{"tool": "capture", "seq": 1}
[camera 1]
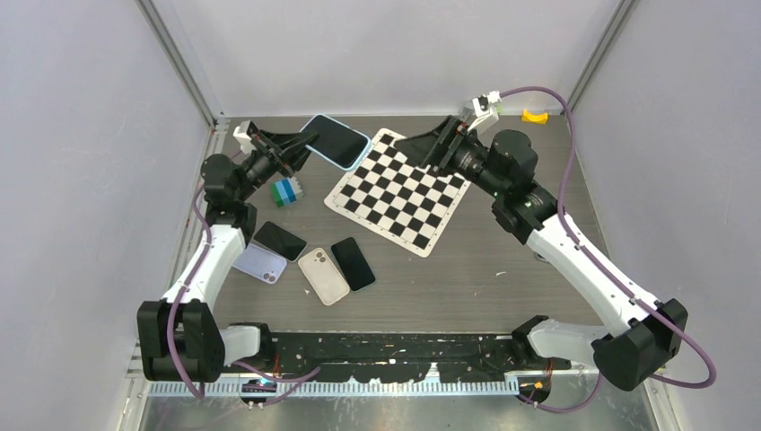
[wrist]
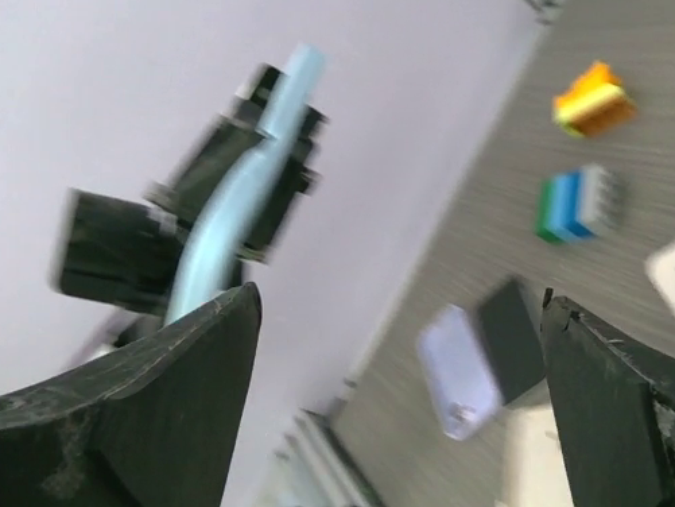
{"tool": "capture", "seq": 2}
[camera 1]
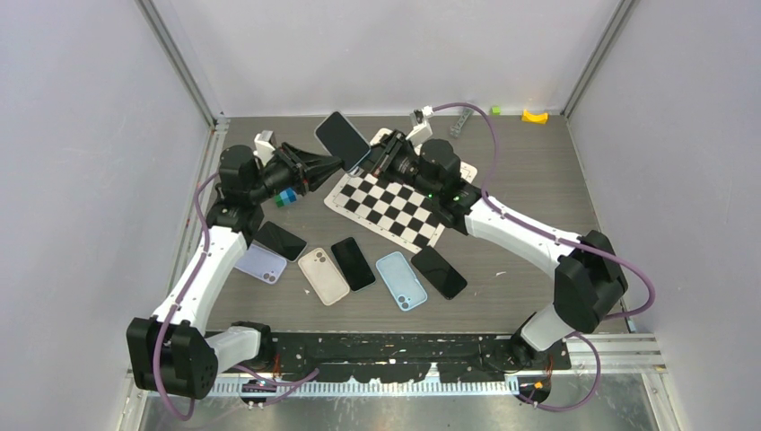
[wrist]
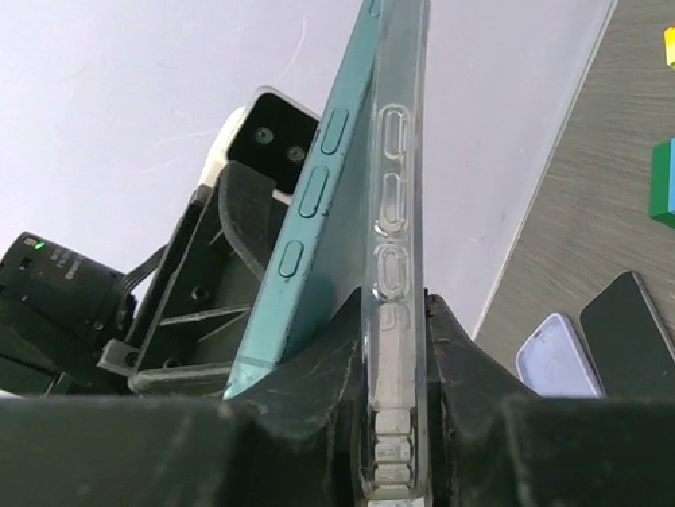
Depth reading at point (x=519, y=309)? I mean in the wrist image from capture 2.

About 0.612 meters from the camera.

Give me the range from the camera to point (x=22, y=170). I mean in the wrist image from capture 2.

That's 0.613 meters.

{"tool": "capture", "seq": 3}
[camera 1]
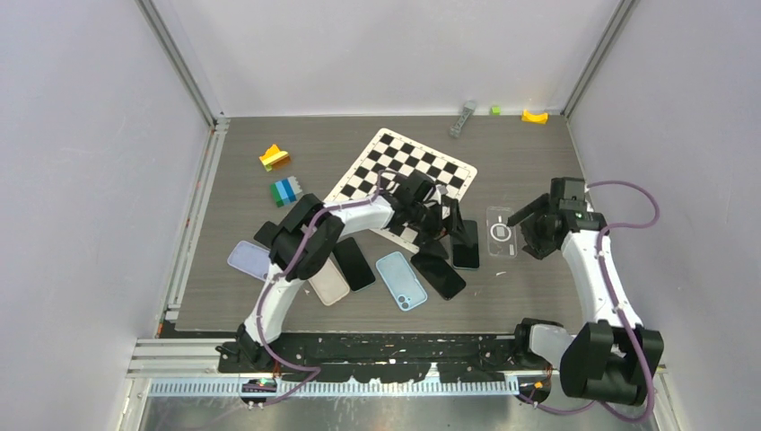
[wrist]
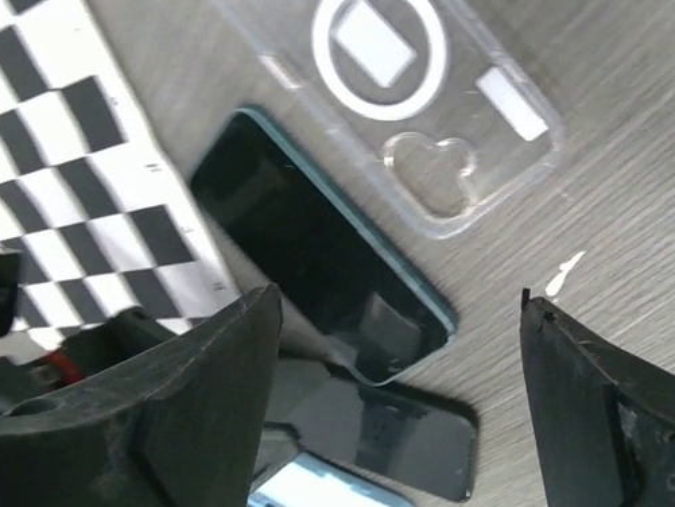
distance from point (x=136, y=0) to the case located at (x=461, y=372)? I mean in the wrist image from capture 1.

The distance is about 0.556 meters.

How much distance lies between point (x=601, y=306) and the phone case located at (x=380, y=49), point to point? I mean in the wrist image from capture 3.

They're about 0.139 meters apart.

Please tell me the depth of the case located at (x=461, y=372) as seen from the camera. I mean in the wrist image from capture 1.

Depth: 0.645 meters.

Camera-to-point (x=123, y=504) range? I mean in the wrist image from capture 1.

Depth: 0.086 meters.

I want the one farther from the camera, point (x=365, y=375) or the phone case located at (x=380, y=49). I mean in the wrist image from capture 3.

Point (x=365, y=375).

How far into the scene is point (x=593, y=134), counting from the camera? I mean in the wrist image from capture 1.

0.628 meters from the camera.

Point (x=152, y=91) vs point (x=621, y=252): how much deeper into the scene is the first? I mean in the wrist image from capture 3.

Depth difference is 0.077 meters.

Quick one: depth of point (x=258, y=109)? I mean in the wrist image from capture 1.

I'd estimate 0.393 meters.

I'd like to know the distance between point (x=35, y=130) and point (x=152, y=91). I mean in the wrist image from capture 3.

I get 0.101 meters.

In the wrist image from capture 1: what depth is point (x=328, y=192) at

0.819 meters or so.

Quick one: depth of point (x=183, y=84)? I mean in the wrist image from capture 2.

Its depth is about 0.617 meters.

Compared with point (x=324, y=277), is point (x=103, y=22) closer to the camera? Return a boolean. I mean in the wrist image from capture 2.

false

